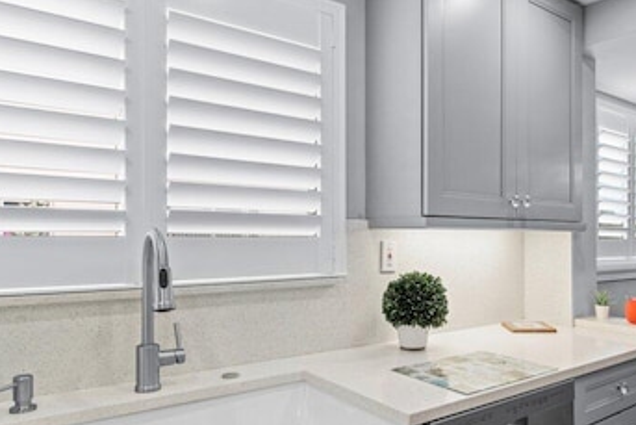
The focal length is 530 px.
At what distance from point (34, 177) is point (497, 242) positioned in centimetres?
190

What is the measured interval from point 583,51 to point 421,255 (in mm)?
1228

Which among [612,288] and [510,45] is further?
[612,288]

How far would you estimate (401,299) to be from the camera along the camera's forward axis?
1.91 metres

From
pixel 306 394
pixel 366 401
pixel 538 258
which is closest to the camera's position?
pixel 366 401

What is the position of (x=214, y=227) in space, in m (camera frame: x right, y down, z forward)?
(-0.31, 0.05, 1.71)

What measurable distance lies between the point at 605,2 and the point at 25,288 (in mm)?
2463

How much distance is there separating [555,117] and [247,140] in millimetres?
1323

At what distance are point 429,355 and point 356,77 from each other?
1085 mm

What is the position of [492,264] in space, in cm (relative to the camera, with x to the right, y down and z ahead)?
(85, 25, 245)

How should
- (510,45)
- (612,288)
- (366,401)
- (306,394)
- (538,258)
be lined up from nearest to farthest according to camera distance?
(366,401) < (306,394) < (510,45) < (538,258) < (612,288)

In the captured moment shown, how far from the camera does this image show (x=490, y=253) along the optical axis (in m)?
2.44

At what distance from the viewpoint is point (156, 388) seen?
150 centimetres

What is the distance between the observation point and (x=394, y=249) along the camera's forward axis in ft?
6.98

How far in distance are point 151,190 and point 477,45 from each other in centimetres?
125

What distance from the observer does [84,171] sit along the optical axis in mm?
1537

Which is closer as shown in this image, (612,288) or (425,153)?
(425,153)

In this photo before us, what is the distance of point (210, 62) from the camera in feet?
5.67

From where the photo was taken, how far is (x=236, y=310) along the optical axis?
5.81 feet

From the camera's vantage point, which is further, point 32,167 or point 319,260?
point 319,260

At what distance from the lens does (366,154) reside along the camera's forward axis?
204cm

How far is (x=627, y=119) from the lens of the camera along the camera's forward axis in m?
3.18

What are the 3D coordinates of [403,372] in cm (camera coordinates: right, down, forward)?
(28, 52, 165)
